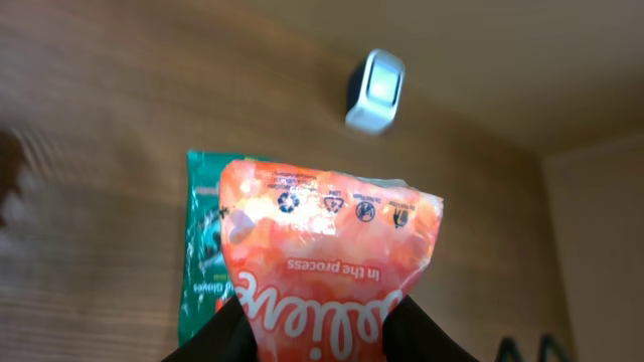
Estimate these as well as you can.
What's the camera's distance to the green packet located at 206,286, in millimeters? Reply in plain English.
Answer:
The photo places the green packet located at 206,286 at a depth of 417 mm.
